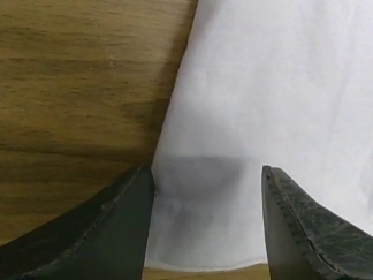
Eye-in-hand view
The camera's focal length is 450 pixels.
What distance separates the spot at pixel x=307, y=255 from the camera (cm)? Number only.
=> 7.5
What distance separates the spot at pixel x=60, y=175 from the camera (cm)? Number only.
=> 15.1
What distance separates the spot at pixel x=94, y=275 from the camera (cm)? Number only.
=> 9.0
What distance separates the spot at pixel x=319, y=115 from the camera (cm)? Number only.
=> 18.0
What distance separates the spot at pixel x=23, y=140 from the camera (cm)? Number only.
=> 14.3
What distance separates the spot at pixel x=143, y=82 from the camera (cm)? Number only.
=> 15.1
